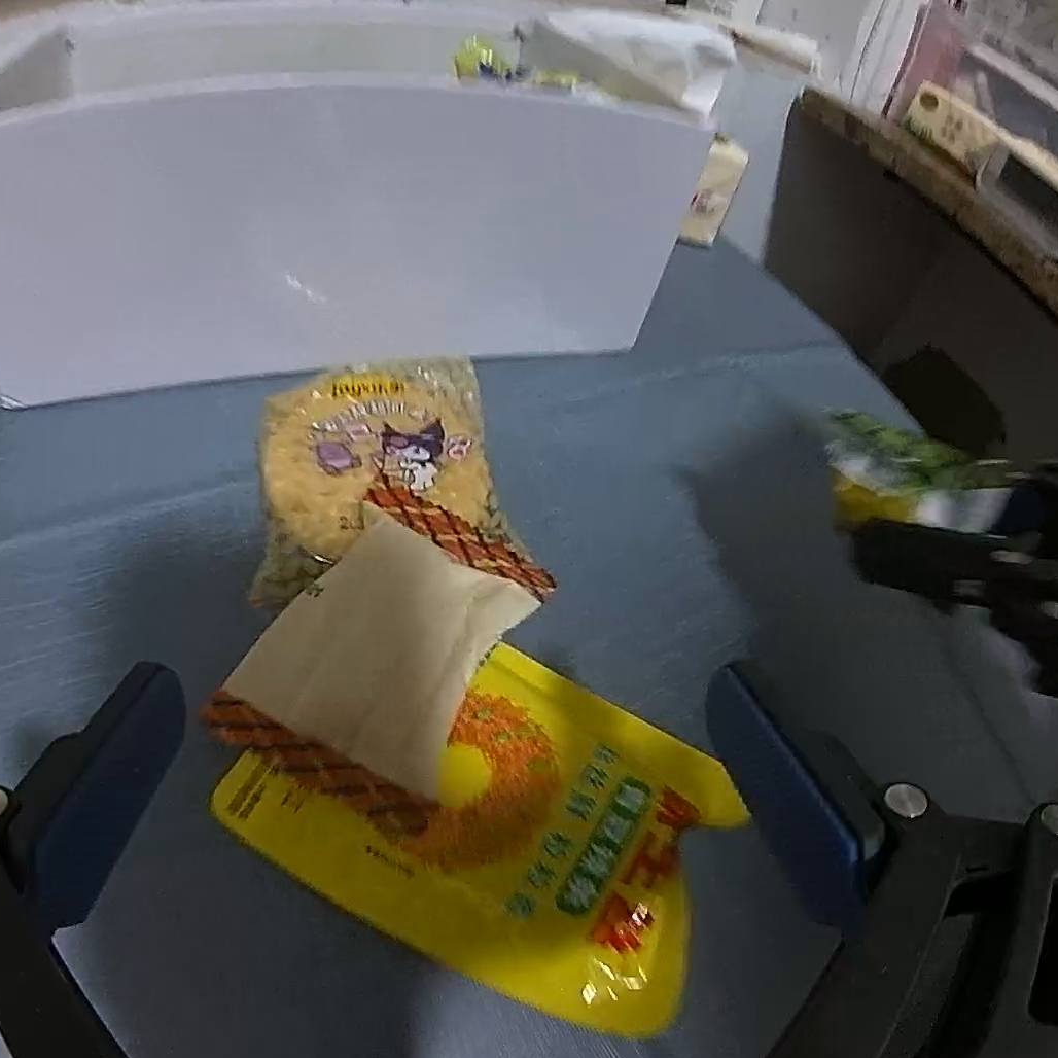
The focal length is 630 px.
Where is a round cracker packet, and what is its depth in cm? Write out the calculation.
Pixel: (401, 422)
Endpoints: (263, 497), (484, 452)
Span in pixels = √((484 − 263)² + (497 − 452)²) = 226 px
True span ≈ 7.4 cm
Distance = focal length × true span / span in pixels = 630 × 7.4 / 226 = 20.6 cm
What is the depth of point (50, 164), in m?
0.146
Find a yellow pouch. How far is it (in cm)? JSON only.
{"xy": [544, 886], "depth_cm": 12.6}
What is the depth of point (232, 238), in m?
0.190
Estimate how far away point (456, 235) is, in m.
0.215
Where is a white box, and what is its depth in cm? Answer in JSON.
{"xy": [144, 217], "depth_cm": 17.3}
